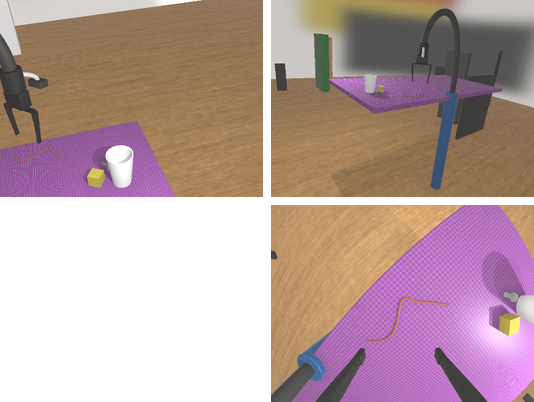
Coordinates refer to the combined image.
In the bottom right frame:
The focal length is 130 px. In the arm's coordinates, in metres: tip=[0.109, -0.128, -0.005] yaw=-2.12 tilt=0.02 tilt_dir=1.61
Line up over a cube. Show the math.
Cube: at (509, 324)
Spot straight below the gripper: (400, 328)
Gap right in the picture ≈ 0.238 m
Gap up in the picture ≈ 0.012 m
Picture right, in the arm's axes = (cos(yaw), sin(yaw)) = (cos(-2.12), sin(-2.12)) = (-0.522, -0.853)
Picture up, in the arm's axes = (-sin(yaw), cos(yaw)) = (0.853, -0.522)
Move = gap right * picture right + gap up * picture up = 0.238 * (-0.522, -0.853) + 0.012 * (0.853, -0.522) = (-0.114, -0.209) m
New position = tip + move = (0.109, -0.128) + (-0.114, -0.209) = (-0.005, -0.337) m
Length of the move = sqrt((-0.114)^2 + (-0.209)^2) = 0.238 m
Lined up to begin with (within 0.02 m)? 0.238 >= 0.02, so no
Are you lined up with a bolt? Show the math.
Bolt: at (512, 296)
Spot straight below the gripper: (400, 328)
Gap right in the picture ≈ 0.257 m
Gap up in the picture ≈ 0.071 m
Picture right, in the arm's axes = (cos(yaw), sin(yaw)) = (cos(-2.12), sin(-2.12)) = (-0.522, -0.853)
Picture up, in the arm's axes = (-sin(yaw), cos(yaw)) = (0.853, -0.522)
Move = gap right * picture right + gap up * picture up = 0.257 * (-0.522, -0.853) + 0.071 * (0.853, -0.522) = (-0.074, -0.256) m
New position = tip + move = (0.109, -0.128) + (-0.074, -0.256) = (0.035, -0.384) m
Length of the move = sqrt((-0.074)^2 + (-0.256)^2) = 0.266 m
Lined up (within 0.02 m)? 0.266 >= 0.02, so no
